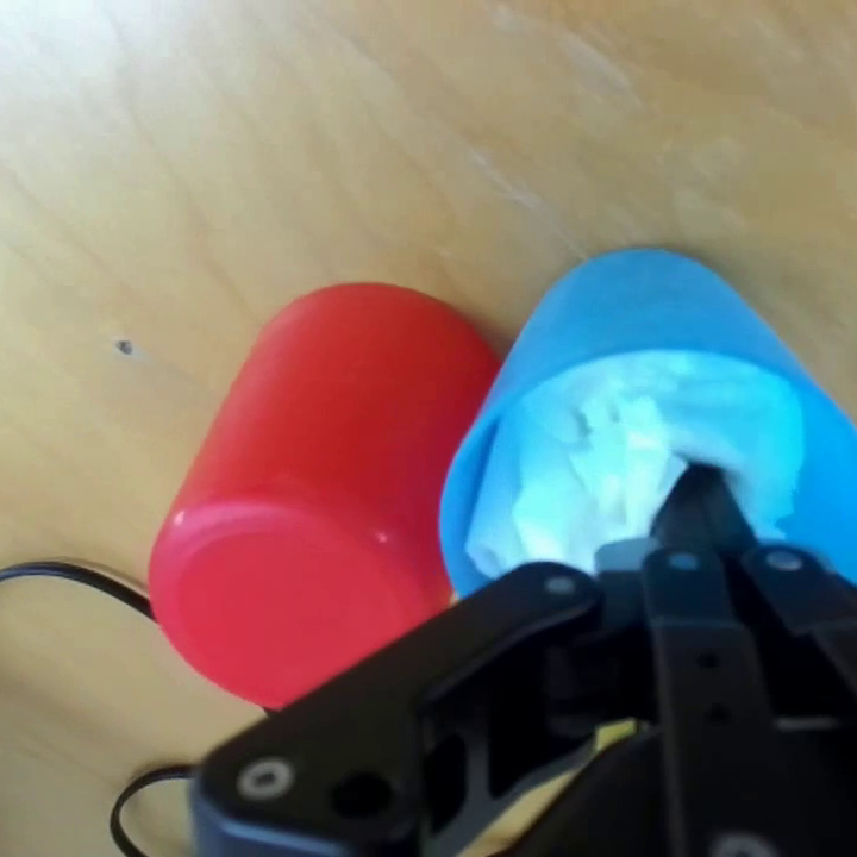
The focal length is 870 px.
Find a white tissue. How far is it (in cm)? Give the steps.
Pixel: (646, 412)
Endpoints: (482, 485), (803, 427)
Span in pixels = √((803 − 482)² + (485 − 427)²) = 326 px
True span ≈ 5.9 cm
Depth = focal length × true span ÷ span in pixels = 870 × 5.9 ÷ 326 = 15.7 cm
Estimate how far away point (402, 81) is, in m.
0.198
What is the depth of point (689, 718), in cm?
8.7
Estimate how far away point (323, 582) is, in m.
0.163
